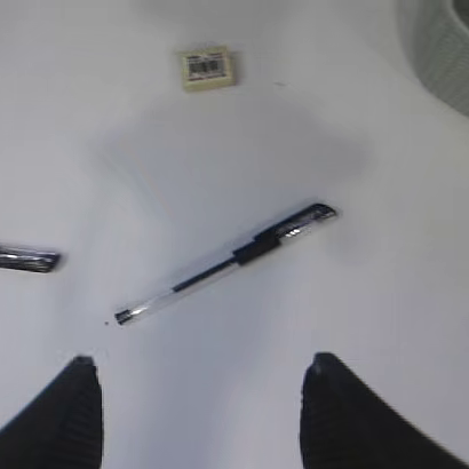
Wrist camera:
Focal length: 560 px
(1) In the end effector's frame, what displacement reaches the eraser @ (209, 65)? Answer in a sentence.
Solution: The TCP reaches the eraser @ (209, 65) after a tool-frame translation of 1.3 cm right, 3.4 cm up and 27.2 cm forward.
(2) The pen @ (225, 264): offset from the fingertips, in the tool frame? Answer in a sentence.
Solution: The hand-frame displacement from the fingertips to the pen @ (225, 264) is 2.1 cm right, 7.7 cm down and 21.4 cm forward.
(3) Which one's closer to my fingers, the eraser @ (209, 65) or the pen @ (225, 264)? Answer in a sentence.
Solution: In the comparison of the eraser @ (209, 65) and the pen @ (225, 264), the gripper's nearest is the pen.
